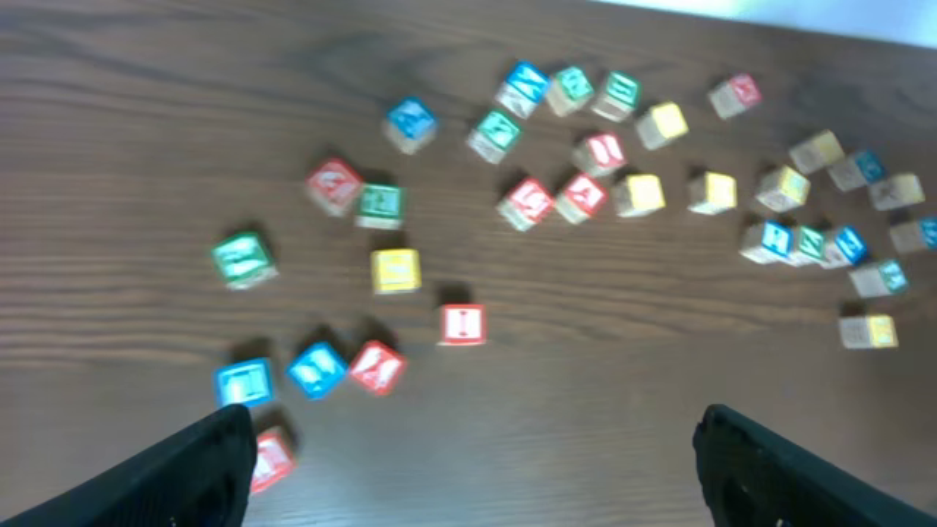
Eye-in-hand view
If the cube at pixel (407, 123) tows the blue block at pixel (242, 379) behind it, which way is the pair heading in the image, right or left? right
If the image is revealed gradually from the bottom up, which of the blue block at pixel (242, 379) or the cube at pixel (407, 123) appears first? the blue block
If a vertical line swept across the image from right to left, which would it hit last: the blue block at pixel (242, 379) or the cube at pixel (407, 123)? the blue block
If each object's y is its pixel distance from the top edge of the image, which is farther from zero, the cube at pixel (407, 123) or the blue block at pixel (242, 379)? the blue block
